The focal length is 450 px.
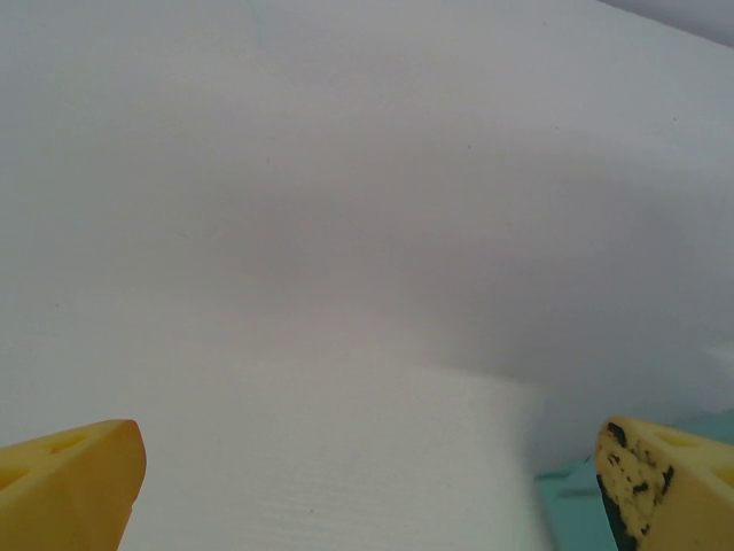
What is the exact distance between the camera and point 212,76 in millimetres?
271

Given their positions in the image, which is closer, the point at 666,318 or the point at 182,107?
the point at 182,107

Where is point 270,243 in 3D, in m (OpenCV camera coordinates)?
(-0.051, -0.017, 0.248)

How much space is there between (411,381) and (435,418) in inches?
0.91

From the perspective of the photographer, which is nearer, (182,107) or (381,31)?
(182,107)

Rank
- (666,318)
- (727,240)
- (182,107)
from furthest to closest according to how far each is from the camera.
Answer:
(727,240), (666,318), (182,107)

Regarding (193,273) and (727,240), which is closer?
(193,273)

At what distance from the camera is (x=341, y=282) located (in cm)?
25.0

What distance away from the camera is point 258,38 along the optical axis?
0.29 metres

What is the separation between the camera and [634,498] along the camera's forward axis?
0.08 m

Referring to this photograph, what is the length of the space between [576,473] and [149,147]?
29.8 cm

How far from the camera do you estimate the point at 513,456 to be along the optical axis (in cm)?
24.3

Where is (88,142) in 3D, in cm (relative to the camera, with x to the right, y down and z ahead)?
(-14.8, -7.2, 24.1)

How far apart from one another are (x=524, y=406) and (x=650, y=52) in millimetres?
331

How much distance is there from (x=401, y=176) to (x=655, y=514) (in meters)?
0.23

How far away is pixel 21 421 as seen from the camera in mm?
195

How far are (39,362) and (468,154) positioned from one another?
267 millimetres

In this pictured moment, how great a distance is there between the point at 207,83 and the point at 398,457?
9.44 inches

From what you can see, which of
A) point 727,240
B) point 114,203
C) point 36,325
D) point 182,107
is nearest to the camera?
point 36,325

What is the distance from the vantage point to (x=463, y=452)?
237mm

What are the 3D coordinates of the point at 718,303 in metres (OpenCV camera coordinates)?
(0.248, 0.020, 0.311)

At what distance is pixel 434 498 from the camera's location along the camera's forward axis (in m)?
0.23

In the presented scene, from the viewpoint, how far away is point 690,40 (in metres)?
0.40
